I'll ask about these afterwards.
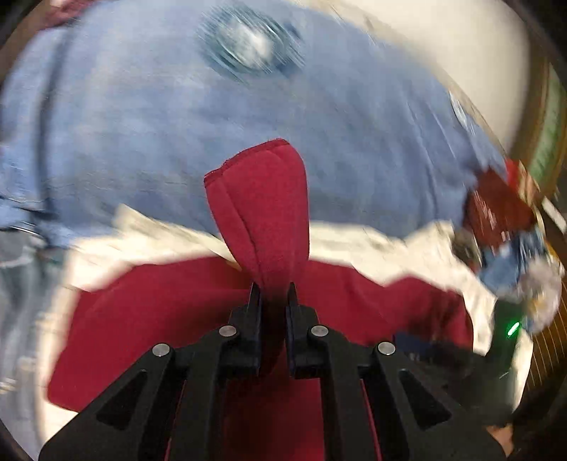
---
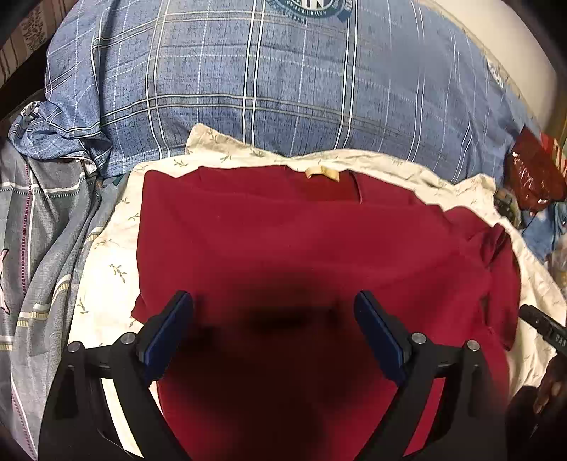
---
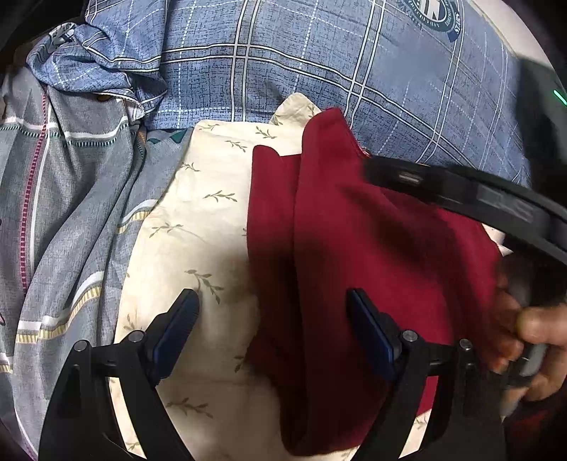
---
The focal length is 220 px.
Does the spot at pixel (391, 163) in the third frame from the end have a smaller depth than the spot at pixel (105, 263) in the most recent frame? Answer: Nope.
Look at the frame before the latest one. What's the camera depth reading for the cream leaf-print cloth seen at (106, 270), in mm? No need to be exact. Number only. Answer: 154
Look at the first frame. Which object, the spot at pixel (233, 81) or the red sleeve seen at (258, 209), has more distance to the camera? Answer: spot at pixel (233, 81)
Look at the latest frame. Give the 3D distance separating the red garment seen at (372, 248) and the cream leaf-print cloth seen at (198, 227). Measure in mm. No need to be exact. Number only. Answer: 116
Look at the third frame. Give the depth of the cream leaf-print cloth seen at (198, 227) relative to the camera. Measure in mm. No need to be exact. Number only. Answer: 140
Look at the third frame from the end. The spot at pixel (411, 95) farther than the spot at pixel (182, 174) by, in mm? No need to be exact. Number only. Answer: 38
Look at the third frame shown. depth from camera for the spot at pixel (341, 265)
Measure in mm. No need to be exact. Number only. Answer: 122
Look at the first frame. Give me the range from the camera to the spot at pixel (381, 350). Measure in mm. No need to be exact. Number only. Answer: 64
